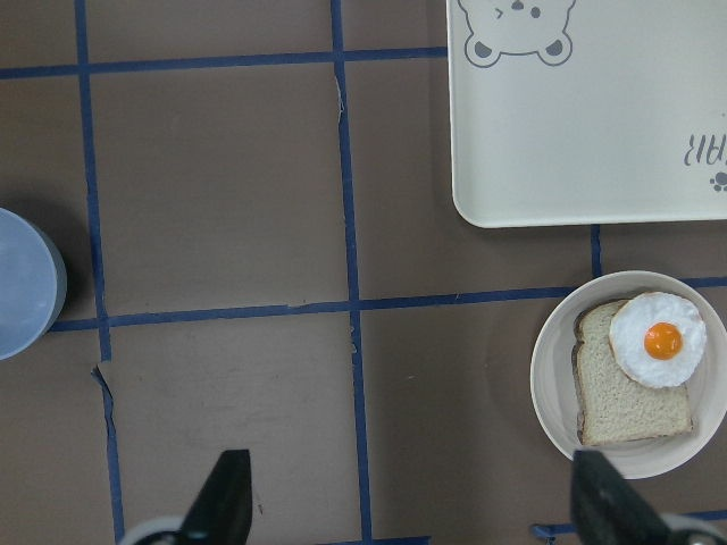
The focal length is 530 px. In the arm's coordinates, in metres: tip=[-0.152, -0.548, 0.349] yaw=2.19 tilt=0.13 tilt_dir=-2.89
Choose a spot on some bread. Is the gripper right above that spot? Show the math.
Bread: pixel (621, 409)
Going straight down, the gripper lands at: (365, 336)
Offset right in the image ≈ 0.245 m
Offset up in the image ≈ -0.074 m
Image right, in the arm's axes = (cos(yaw), sin(yaw)) = (cos(2.19), sin(2.19)) = (-0.580, 0.814)
Image up, in the arm's axes = (-sin(yaw), cos(yaw)) = (-0.814, -0.580)
Move = offset right × image right + offset up × image up = 0.245 × (-0.580, 0.814) + (-0.074) × (-0.814, -0.580) = (-0.082, 0.242) m
Goal = tip + move = (-0.152, -0.548) + (-0.082, 0.242) = (-0.234, -0.306) m
Length of the move = √((-0.082)² + 0.242²) = 0.256 m
Lined up (within 0.02 m)? 0.256 ≥ 0.02, so no
